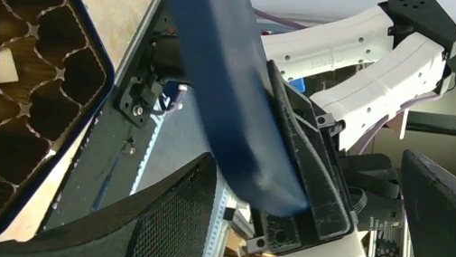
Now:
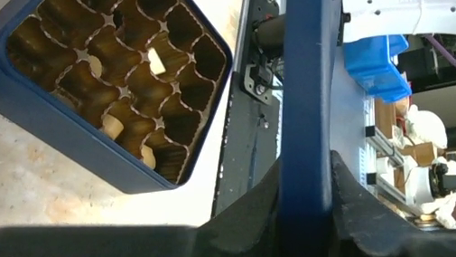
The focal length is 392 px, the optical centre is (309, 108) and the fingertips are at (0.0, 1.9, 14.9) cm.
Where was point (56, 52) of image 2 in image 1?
out of view
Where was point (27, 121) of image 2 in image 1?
out of view
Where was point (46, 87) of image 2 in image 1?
out of view
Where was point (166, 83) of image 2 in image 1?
[12, 101]
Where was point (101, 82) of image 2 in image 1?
out of view
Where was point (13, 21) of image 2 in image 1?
out of view
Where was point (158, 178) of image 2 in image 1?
out of view
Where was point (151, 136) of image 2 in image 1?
out of view
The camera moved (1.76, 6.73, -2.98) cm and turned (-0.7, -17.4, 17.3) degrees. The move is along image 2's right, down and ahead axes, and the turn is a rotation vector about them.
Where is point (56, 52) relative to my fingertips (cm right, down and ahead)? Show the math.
In image 1: out of view, so can't triangulate
Estimated depth ≈ 29.2 cm
Right of the camera ≈ -19.1 cm
Down from the camera ≈ -4.3 cm
Offset = (right, down, depth) - fingertips = (-19.1, -4.3, 29.2) - (0.0, 1.9, 14.9) = (-19.1, -6.2, 14.3) cm
Between the fingers? no
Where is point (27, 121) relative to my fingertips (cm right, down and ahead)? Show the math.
In image 1: out of view, so can't triangulate
Estimated depth ≈ 28.4 cm
Right of the camera ≈ -20.7 cm
Down from the camera ≈ 1.0 cm
Offset = (right, down, depth) - fingertips = (-20.7, 1.0, 28.4) - (0.0, 1.9, 14.9) = (-20.7, -0.9, 13.5) cm
Between the fingers? no
